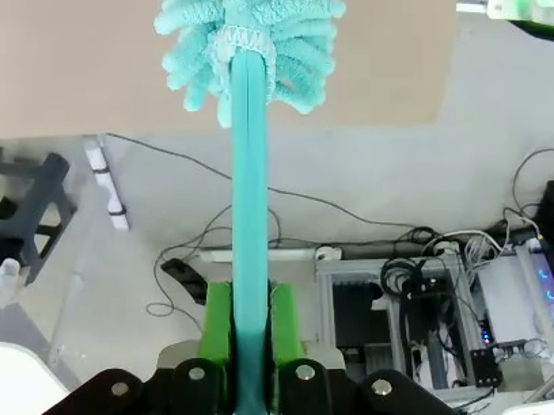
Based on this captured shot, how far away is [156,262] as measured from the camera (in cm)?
215.5

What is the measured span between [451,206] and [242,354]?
1859 millimetres

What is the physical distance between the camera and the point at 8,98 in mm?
520

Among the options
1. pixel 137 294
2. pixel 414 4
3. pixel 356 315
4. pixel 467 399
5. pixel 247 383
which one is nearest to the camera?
pixel 247 383

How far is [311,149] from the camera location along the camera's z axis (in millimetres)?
1666

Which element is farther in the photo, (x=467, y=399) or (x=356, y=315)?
(x=356, y=315)

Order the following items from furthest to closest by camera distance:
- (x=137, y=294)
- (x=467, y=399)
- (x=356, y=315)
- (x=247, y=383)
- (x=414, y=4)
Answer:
(x=137, y=294) → (x=356, y=315) → (x=467, y=399) → (x=414, y=4) → (x=247, y=383)

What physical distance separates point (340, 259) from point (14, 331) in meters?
2.098

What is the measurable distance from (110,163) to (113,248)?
50.7cm

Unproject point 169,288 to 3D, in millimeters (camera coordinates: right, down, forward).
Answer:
(-508, 388, 2285)

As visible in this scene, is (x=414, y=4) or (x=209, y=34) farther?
(x=414, y=4)

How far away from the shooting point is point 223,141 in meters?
1.665

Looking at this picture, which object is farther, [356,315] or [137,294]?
[137,294]

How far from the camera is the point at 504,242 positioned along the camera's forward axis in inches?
78.00

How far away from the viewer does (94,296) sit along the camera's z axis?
2.384 meters

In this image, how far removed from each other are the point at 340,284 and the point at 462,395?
26.41 inches

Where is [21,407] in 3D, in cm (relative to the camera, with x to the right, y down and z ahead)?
(-78.4, 64.1, 130.8)

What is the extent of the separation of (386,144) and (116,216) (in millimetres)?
1093

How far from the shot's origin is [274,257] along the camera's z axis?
1.996 metres

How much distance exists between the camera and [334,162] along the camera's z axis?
1705mm

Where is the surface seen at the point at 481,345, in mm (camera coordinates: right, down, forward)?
(742, 505, 1643)

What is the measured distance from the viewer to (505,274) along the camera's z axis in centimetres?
191.9

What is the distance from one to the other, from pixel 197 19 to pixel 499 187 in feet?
6.129
